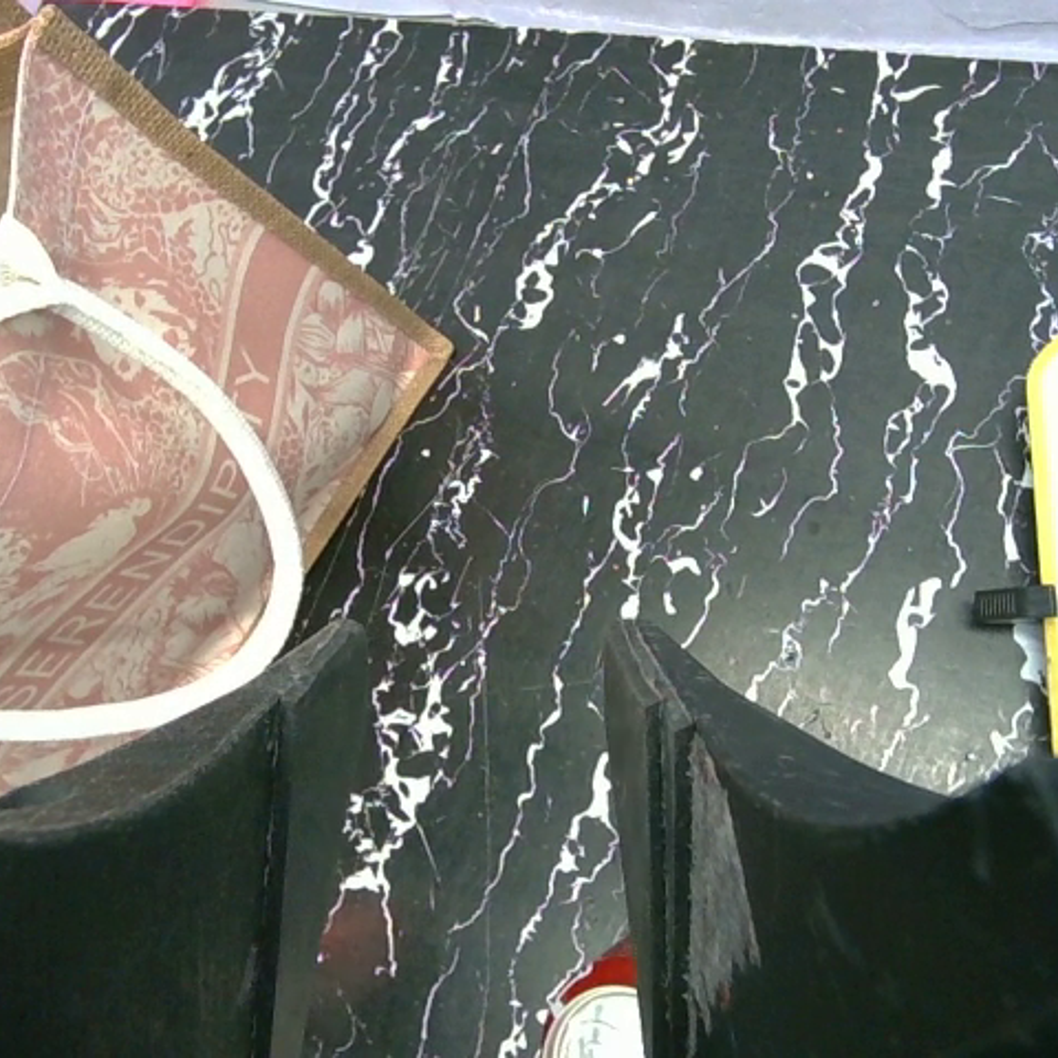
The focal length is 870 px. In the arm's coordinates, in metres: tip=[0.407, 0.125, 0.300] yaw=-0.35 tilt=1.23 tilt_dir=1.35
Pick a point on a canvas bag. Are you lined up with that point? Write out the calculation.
Canvas bag: pixel (122, 457)
Going straight down, the gripper lands at: (717, 758)
Error right in the picture ≈ -0.190 m
Error up in the picture ≈ 0.103 m
Picture right, in the arm's axes = (cos(yaw), sin(yaw)) = (cos(-0.35), sin(-0.35)) = (0.939, -0.343)
Picture up, in the arm's axes = (-sin(yaw), cos(yaw)) = (0.343, 0.939)
Move = error right × picture right + error up × picture up = -0.190 × (0.939, -0.343) + 0.103 × (0.343, 0.939) = (-0.143, 0.162) m
Target = tip + move = (0.407, 0.125) + (-0.143, 0.162) = (0.264, 0.287) m
Length of the move = √((-0.143)² + 0.162²) = 0.216 m
Lined up (within 0.02 m)? 0.216 ≥ 0.02, so no
